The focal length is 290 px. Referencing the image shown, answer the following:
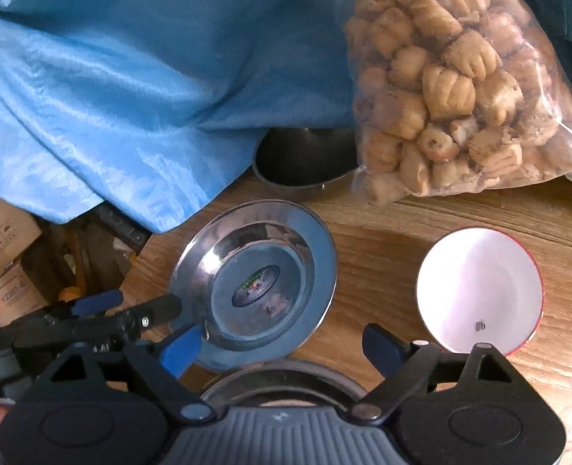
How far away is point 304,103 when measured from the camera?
25.0 centimetres

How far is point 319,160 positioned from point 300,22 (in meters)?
0.135

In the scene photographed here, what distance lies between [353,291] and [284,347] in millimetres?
67

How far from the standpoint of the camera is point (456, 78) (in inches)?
4.32

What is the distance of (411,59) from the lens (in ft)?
0.403

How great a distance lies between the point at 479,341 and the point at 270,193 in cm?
23.9

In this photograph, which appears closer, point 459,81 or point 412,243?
point 459,81

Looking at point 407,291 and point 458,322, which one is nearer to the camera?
point 458,322

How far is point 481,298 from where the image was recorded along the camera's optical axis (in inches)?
6.22

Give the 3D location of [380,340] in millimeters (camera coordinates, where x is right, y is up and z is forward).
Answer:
(40, -45, 113)

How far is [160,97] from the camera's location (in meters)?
0.271

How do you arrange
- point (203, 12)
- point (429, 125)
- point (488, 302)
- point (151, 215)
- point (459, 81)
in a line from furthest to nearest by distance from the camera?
point (151, 215) → point (203, 12) → point (488, 302) → point (429, 125) → point (459, 81)

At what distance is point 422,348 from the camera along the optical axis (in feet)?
0.281

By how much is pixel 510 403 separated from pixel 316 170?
9.43 inches

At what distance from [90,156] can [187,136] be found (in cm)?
11.8

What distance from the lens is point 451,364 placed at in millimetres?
74

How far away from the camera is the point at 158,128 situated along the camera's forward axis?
30.5 centimetres

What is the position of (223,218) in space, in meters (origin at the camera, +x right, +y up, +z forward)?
(-0.060, 0.014, 0.276)

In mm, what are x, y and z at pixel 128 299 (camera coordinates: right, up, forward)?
(-188, -77, 305)

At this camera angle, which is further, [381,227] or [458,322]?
[381,227]

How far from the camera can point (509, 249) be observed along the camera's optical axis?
148 millimetres

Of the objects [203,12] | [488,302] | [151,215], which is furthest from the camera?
[151,215]

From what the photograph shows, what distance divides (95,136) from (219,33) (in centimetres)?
16.5
